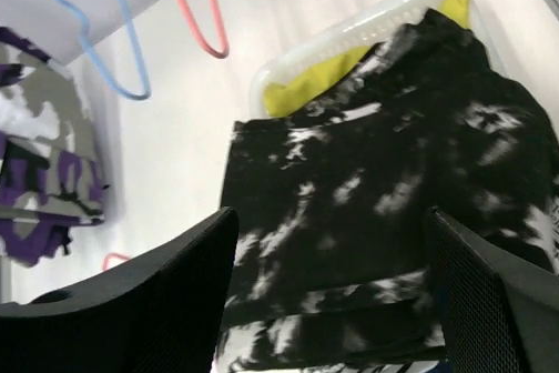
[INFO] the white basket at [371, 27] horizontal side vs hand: right
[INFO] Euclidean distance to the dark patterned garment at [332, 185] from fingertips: 17.9 centimetres
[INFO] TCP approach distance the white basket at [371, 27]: 32.8 centimetres
